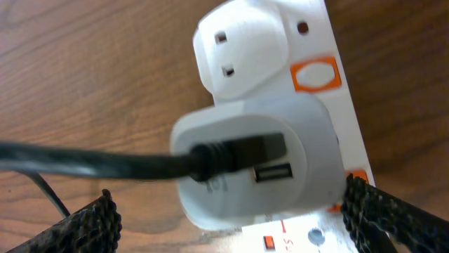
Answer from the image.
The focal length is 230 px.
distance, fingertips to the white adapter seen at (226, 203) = 1.2 cm.
